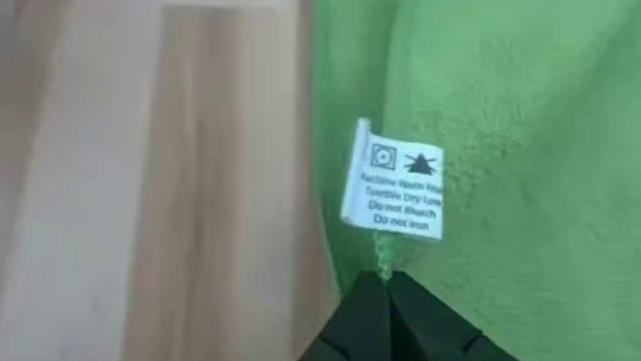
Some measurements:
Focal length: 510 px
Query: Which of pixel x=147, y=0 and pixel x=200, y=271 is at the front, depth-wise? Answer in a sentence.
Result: Pixel x=200, y=271 is nearer the lens.
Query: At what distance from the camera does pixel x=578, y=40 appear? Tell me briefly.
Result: 0.157 metres.
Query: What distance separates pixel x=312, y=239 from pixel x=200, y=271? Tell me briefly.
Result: About 0.031 metres apart.
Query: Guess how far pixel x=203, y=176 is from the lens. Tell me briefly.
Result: About 0.145 metres.
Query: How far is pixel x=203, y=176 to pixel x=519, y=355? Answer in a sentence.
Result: The distance is about 0.097 metres.
